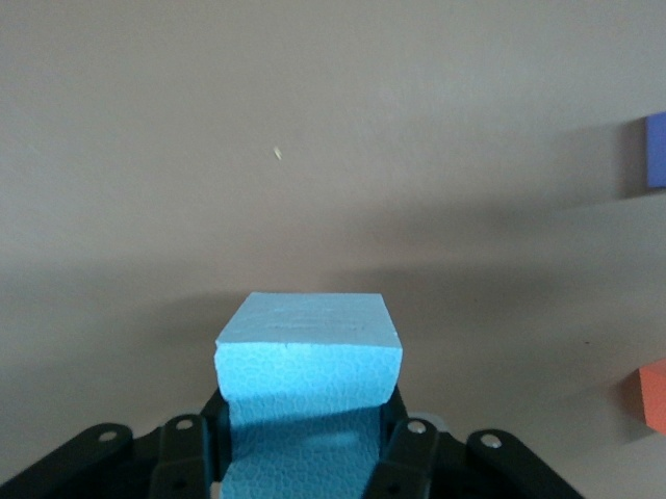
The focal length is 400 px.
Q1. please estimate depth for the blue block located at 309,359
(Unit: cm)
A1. About 12.7 cm.

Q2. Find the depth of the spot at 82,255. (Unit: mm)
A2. The depth is 257 mm.

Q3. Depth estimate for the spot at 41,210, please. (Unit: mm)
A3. Close to 250 mm.

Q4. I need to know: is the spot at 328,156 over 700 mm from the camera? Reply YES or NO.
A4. NO

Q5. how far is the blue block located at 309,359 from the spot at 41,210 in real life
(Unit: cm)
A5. I'd say 22.3 cm.

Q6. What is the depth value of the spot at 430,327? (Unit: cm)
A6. The depth is 30.9 cm.

